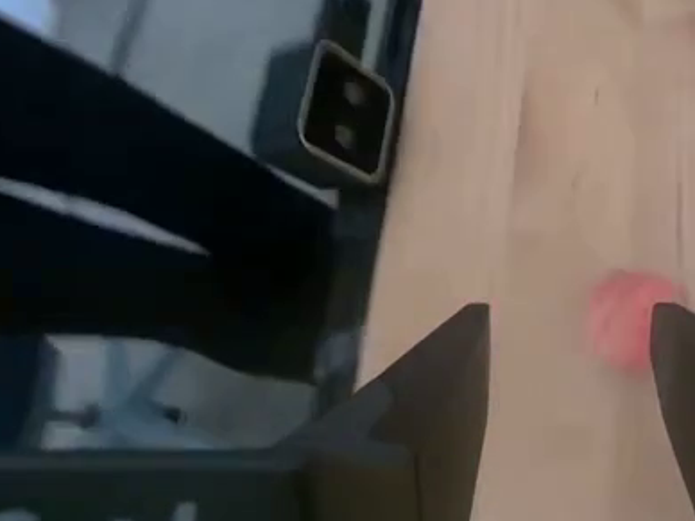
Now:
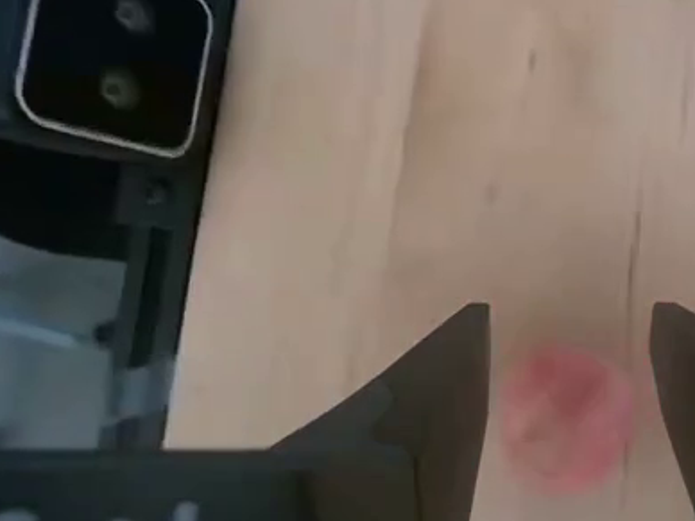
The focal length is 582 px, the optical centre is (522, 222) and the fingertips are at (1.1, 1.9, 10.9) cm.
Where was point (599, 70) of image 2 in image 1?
[642, 94]
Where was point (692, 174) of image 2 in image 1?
out of view
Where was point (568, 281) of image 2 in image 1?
[632, 233]
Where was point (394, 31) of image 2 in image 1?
[506, 90]
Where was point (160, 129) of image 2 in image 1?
[363, 162]
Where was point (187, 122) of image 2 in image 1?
[377, 160]
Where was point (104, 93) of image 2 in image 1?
[337, 137]
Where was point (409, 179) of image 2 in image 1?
[519, 183]
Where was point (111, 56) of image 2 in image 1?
[341, 116]
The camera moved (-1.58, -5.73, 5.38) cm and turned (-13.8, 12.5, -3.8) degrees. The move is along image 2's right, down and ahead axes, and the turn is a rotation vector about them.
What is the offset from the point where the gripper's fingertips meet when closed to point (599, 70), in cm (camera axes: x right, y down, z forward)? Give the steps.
Match in image 1: (642, 94)
Lens distortion: small
Without the rotation = (642, 94) rotated by (13.8, -12.5, 3.8) degrees = (531, -55)
Parallax in y = -55 - 70 = -125 px
Pixels from centre = -55 - 222 = -277 px
Depth = (focal length * move down - pixels from centre * move ahead) / parallax = (582 * (-5.73) - (-277) * 5.38) / (-125) = (-3334.86 - (-1490.26)) / (-125) = -1844.6 / (-125) = 14.8 cm
Right of the camera = (x - centre x) * depth / focal length = (599 - 522) * 14.8 / 582 = 2.0 cm
Down from the camera = (y - centre y) * depth / focal length = (70 - 222) * 14.8 / 582 = -3.9 cm
Offset = (right, down, depth) - fingertips = (2.0, -3.9, 14.8) - (1.1, 1.9, 10.9) = (0.9, -5.8, 3.9) cm
Between the fingers? no
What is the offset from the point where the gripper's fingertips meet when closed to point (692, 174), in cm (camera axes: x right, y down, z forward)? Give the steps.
Match in image 1: out of view, so can't triangulate
Depth: about 13.9 cm
Right of the camera = (x - centre x) * depth / focal length = (692 - 522) * 13.9 / 582 = 4.1 cm
Down from the camera = (y - centre y) * depth / focal length = (174 - 222) * 13.9 / 582 = -1.1 cm
Offset = (right, down, depth) - fingertips = (4.1, -1.1, 13.9) - (1.1, 1.9, 10.9) = (3.0, -3.0, 3.0) cm
Between the fingers? no
